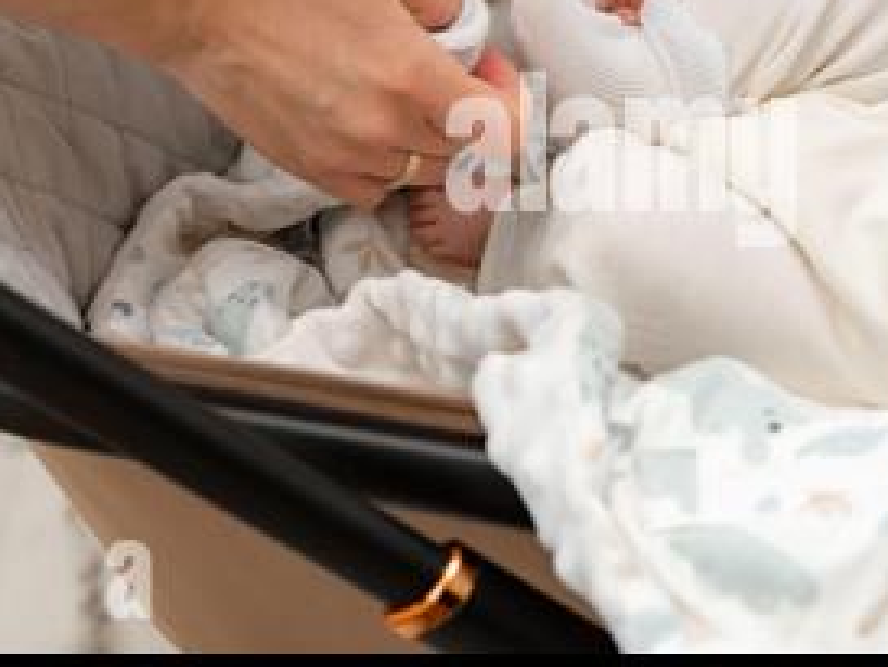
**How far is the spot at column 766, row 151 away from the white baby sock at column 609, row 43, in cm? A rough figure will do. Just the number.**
7

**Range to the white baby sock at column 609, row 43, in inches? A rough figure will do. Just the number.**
38

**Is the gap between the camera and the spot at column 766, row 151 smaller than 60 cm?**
No.

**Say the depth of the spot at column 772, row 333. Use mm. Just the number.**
898

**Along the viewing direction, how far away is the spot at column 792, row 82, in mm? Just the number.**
976

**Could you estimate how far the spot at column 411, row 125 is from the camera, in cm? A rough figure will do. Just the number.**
88

